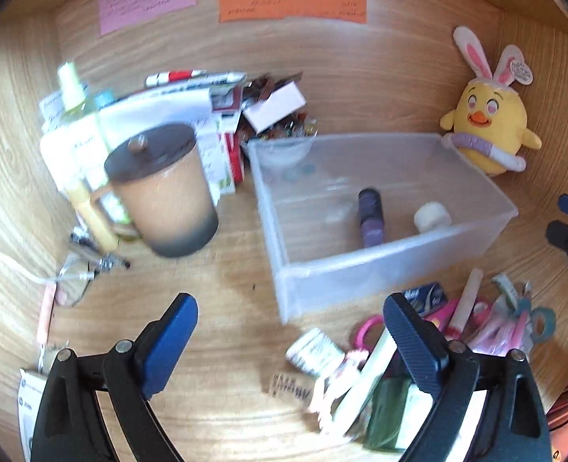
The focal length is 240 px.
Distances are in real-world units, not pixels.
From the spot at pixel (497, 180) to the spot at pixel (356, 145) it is 12.8 in.
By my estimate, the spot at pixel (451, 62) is 11.2 in from the camera.
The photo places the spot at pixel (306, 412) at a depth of 5.5 in.
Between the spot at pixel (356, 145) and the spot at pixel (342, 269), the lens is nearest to the spot at pixel (342, 269).
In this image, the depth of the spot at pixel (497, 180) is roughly 12.6 in.
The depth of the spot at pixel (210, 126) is 9.0 in.
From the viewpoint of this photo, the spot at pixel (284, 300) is 6.2 in away.
